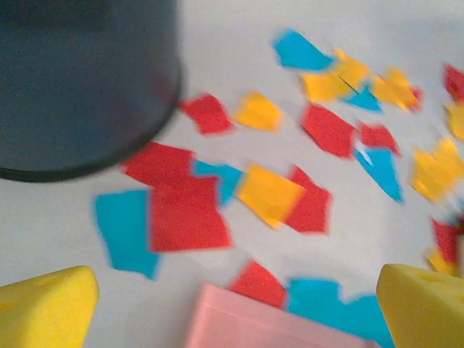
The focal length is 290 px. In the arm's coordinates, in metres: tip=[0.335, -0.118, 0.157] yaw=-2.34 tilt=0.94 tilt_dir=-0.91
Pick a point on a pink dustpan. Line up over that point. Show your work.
Pink dustpan: pixel (229, 320)
Going straight down, the gripper lands at: (202, 303)
Offset right in the image ≈ 0.020 m
Offset up in the image ≈ -0.012 m
Image right, in the arm's axes = (cos(yaw), sin(yaw)) = (cos(-2.34), sin(-2.34)) = (-0.696, -0.718)
Image up, in the arm's axes = (-sin(yaw), cos(yaw)) = (0.718, -0.696)
Move = offset right × image right + offset up × image up = 0.020 × (-0.696, -0.718) + (-0.012) × (0.718, -0.696) = (-0.023, -0.006) m
Goal = tip + move = (0.335, -0.118) + (-0.023, -0.006) = (0.312, -0.124) m
Distance to move = √((-0.023)² + (-0.006)²) = 0.024 m
Lined up before moving (within 0.02 m)? 0.024 ≥ 0.02, so no
